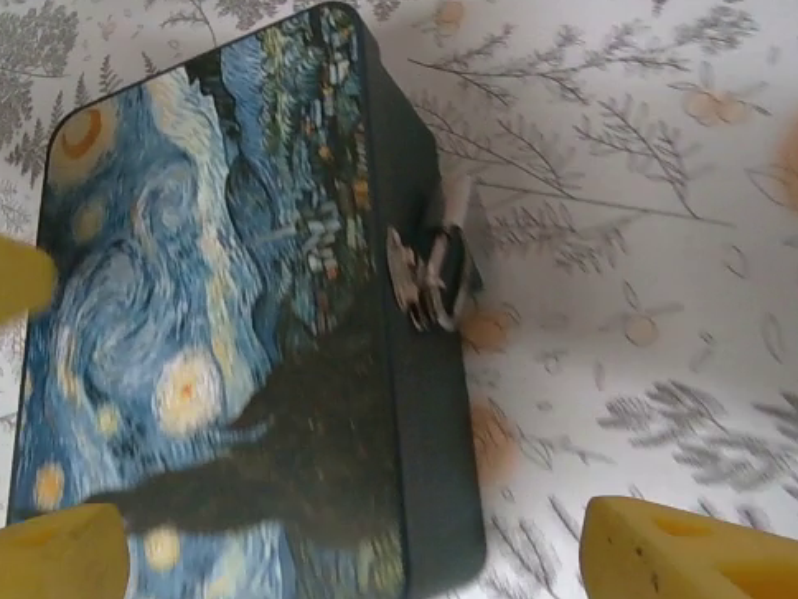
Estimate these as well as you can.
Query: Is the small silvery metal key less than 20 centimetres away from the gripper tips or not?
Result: Yes
